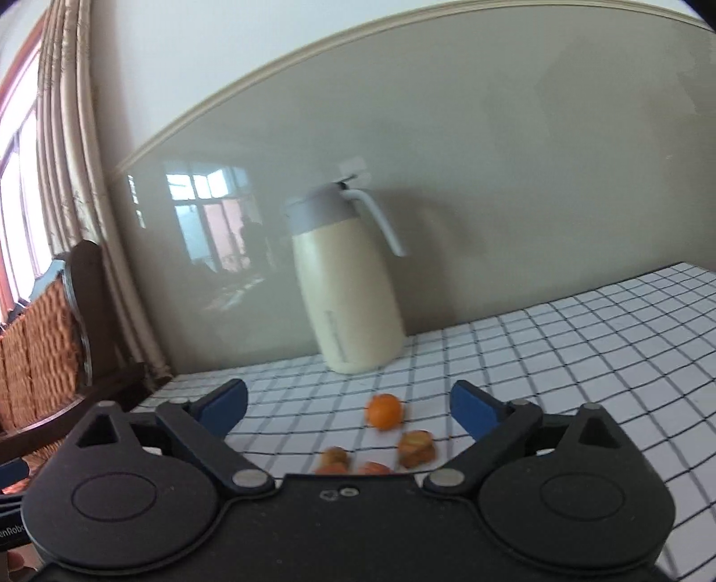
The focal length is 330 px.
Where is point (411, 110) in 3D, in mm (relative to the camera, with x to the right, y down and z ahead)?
(101, -322, 484)

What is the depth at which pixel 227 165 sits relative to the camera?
587 mm

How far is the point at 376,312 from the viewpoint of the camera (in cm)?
46.3

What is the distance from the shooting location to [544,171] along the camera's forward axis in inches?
17.98

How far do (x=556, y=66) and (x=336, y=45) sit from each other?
1.313ft

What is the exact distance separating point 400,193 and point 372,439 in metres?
0.387

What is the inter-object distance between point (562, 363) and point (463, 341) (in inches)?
6.55

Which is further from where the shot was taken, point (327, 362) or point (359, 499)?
point (327, 362)

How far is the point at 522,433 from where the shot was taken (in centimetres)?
7.1

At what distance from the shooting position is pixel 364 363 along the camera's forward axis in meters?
0.468

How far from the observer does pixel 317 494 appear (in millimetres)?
53

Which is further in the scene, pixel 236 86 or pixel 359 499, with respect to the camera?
pixel 236 86

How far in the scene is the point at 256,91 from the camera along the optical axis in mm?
533

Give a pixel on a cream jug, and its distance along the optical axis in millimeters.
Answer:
(349, 291), 450 millimeters

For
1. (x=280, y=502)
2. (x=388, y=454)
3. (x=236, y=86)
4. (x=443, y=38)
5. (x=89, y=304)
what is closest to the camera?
(x=280, y=502)

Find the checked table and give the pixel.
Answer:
[582,340]

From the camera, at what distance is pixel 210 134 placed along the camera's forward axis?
1.897 feet

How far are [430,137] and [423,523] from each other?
0.555 m

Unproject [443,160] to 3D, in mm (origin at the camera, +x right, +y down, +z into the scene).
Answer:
(151, -235, 496)
